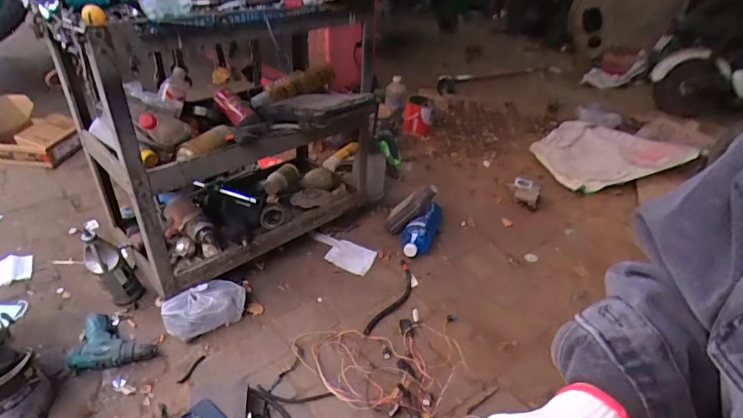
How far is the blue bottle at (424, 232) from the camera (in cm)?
142.1
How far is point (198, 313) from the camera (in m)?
1.069
